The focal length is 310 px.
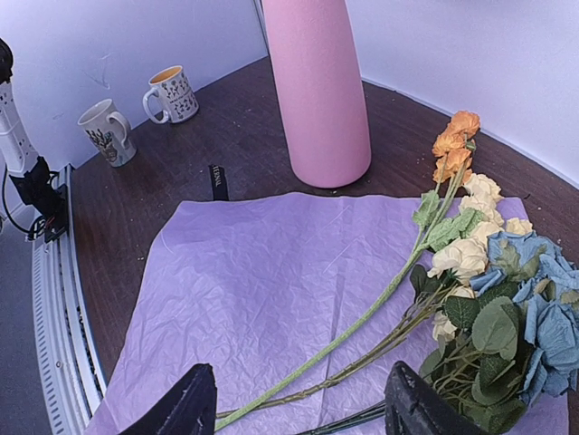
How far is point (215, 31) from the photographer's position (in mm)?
775

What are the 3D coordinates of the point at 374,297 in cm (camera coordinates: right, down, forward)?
(8.9, 9.0, 32.3)

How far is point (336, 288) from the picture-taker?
33.6cm

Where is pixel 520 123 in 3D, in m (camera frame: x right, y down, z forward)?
(0.389, -0.158, 0.412)

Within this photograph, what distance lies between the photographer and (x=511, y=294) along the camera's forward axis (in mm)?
219

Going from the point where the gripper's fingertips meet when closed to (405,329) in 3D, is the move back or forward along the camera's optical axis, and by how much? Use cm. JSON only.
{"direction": "forward", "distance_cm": 17.8}

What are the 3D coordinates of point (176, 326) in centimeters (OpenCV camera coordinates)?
(-14.2, 13.4, 33.7)

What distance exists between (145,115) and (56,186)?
323mm

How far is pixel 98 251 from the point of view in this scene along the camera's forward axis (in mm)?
458

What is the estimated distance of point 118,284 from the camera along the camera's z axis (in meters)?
0.403

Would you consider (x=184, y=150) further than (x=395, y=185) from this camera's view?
Yes

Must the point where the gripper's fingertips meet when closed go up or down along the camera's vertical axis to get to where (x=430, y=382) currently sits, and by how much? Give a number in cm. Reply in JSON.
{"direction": "down", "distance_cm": 9.7}

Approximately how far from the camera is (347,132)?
368mm

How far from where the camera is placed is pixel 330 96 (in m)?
0.327

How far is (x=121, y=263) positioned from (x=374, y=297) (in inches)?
14.84

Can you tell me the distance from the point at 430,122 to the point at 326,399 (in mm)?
474

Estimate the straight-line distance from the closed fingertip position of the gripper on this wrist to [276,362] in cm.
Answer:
22.5

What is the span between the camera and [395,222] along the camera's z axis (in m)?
0.380

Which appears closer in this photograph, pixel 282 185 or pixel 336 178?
pixel 336 178

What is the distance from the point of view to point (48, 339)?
1.161 ft

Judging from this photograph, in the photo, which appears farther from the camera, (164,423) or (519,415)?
(519,415)

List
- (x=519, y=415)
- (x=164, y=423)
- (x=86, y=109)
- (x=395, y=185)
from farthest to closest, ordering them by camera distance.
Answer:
(x=86, y=109)
(x=395, y=185)
(x=519, y=415)
(x=164, y=423)

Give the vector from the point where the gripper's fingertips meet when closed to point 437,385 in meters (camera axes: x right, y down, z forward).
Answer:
(0.123, 0.094, 0.128)

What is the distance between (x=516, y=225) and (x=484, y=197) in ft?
0.175

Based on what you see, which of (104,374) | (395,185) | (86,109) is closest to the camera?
(104,374)

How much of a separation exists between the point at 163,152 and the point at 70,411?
0.520m

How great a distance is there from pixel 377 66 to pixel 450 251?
1.693 ft
